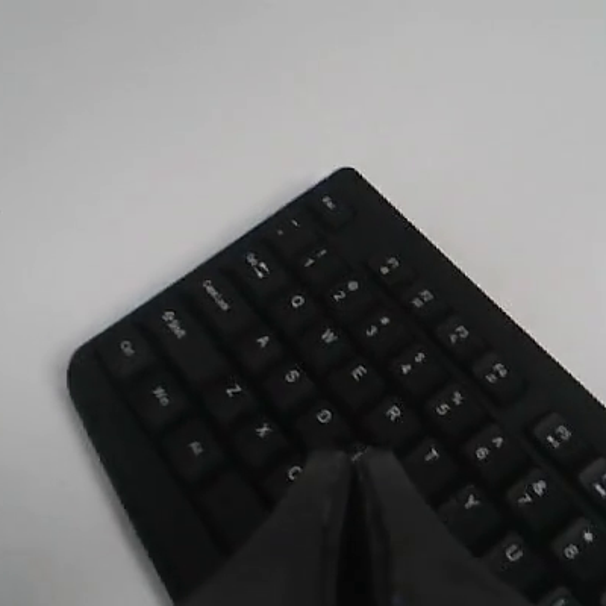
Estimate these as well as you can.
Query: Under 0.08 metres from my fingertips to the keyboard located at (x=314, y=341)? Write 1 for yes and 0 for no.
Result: 0
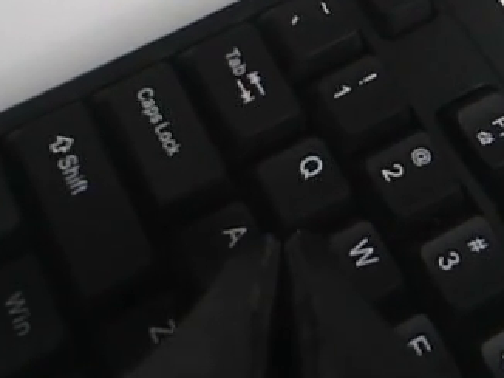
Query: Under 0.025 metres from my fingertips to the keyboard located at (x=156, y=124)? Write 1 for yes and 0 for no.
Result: 0
